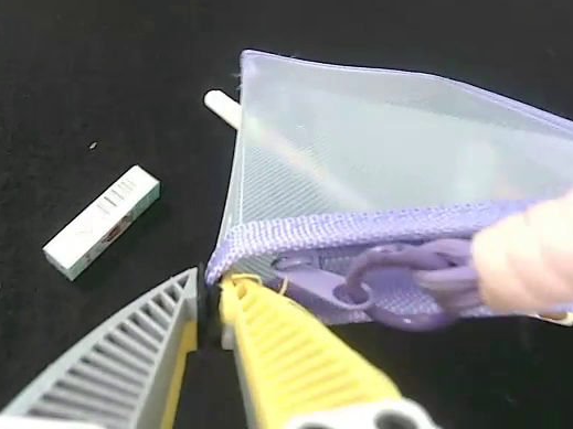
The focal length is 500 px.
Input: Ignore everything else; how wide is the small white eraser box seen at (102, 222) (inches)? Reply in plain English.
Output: To fit around the small white eraser box seen at (102, 222), the fingers should spread 0.8 inches.
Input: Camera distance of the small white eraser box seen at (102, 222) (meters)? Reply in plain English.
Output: Along the camera's viewing axis, the small white eraser box seen at (102, 222) is 0.226 meters out.
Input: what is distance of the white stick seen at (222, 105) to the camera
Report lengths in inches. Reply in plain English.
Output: Seen from the camera, the white stick seen at (222, 105) lies at a depth of 11.2 inches.
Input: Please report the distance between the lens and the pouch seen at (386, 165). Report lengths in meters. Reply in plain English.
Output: The pouch seen at (386, 165) appears at a camera distance of 0.253 meters.
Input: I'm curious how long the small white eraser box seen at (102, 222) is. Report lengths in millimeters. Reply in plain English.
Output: Measured along its longest side, the small white eraser box seen at (102, 222) is about 59 millimeters.
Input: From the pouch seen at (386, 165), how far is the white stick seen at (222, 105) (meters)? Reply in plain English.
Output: The pouch seen at (386, 165) and the white stick seen at (222, 105) are 0.096 meters apart.
